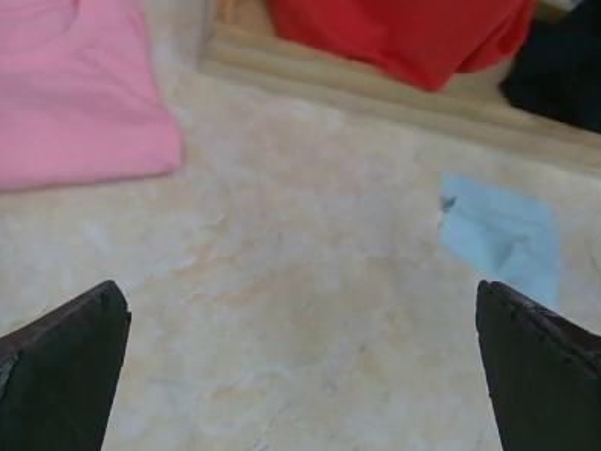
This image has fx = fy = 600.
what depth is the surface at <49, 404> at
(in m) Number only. 0.104
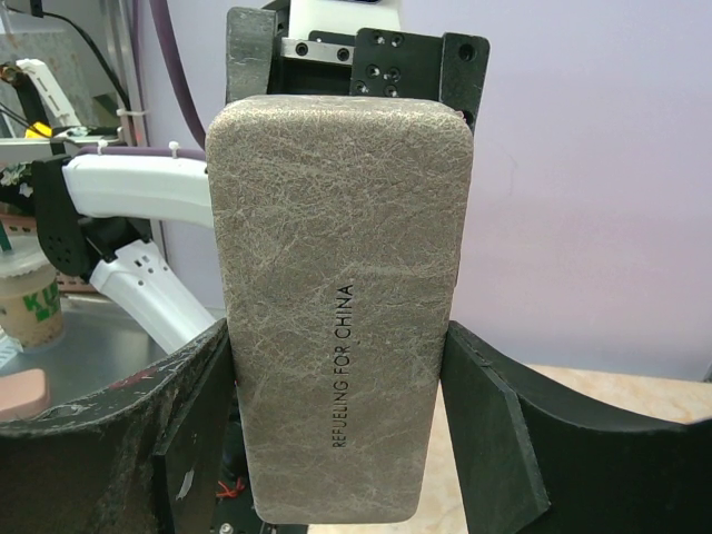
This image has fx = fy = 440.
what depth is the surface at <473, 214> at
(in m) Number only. 0.687
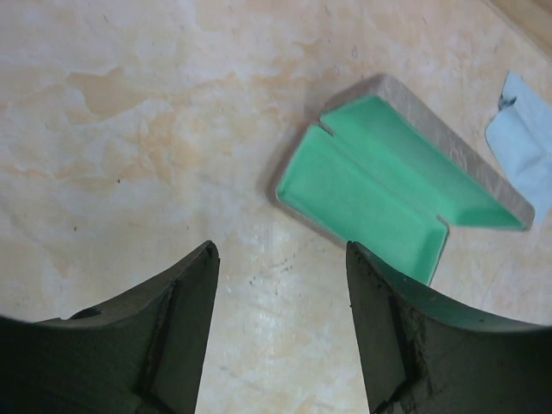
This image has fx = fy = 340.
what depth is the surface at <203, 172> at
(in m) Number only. 0.221
